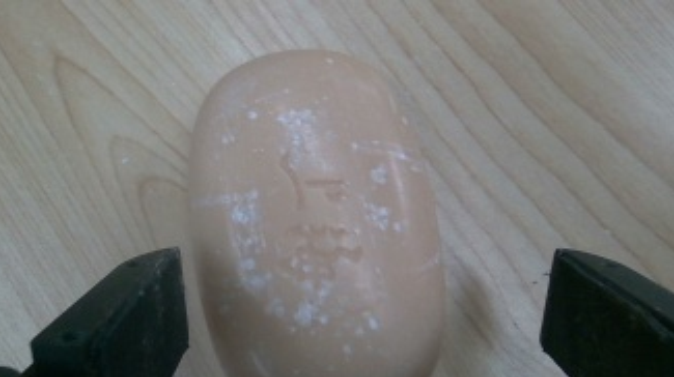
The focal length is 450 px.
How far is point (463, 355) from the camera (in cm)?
11.9
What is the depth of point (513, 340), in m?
0.12
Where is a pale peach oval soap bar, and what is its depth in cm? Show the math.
Position in the image: (316, 239)
Edge pixels: (194, 252), (437, 224)
Size in the image = sqrt((437 - 194)^2 + (252 - 224)^2) = 245 px
Actual size: about 5.5 cm
Distance = focal length * actual size / size in the image = 450 * 5.5 / 245 = 10.1 cm
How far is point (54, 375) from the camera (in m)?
0.06
